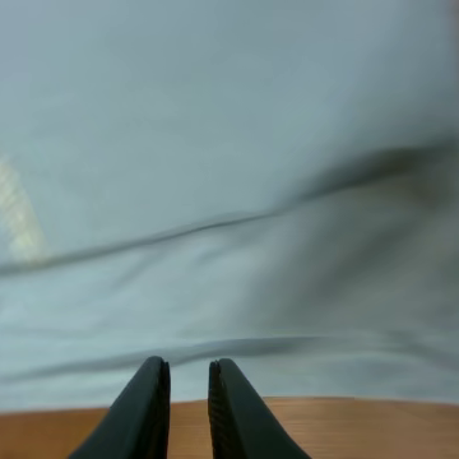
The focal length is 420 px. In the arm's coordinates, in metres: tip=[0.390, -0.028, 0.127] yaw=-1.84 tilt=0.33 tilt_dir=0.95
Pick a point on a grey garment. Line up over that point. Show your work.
Grey garment: at (110, 182)
Spot straight below the gripper: (268, 219)
Gap right in the image ≈ -0.092 m
Gap up in the image ≈ 0.012 m
Image right, in the arm's axes = (cos(yaw), sin(yaw)) = (cos(-1.84), sin(-1.84)) = (-0.266, -0.964)
Image up, in the arm's axes = (-sin(yaw), cos(yaw)) = (0.964, -0.266)
Move = gap right * image right + gap up * image up = -0.092 * (-0.266, -0.964) + 0.012 * (0.964, -0.266) = (0.036, 0.085) m
New position = tip + move = (0.390, -0.028) + (0.036, 0.085) = (0.426, 0.057) m
Length of the move = sqrt(0.036^2 + 0.085^2) = 0.092 m
Already lined up (within 0.02 m)? 0.092 >= 0.02, so no
